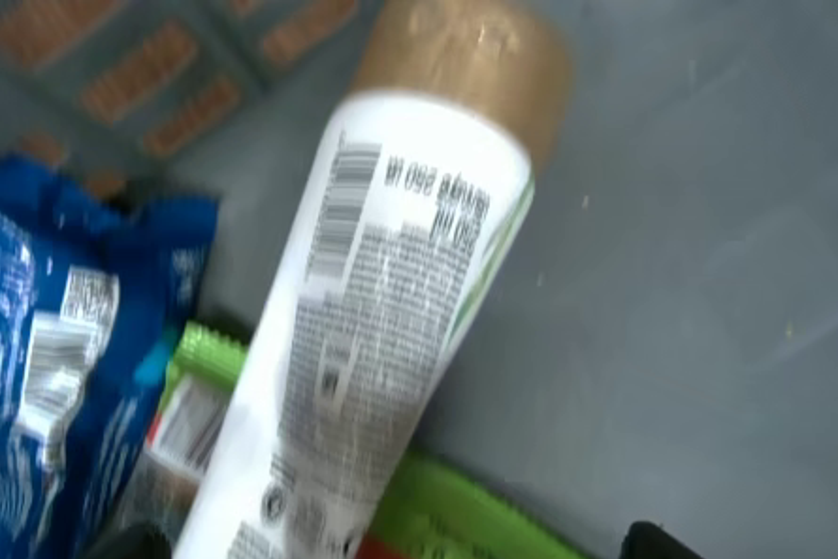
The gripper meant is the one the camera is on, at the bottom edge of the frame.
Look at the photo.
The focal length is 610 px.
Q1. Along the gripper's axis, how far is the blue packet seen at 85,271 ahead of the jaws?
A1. 6.1 cm

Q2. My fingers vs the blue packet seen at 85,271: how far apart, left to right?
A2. left: 6.8 cm

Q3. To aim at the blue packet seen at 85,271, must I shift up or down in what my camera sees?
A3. up

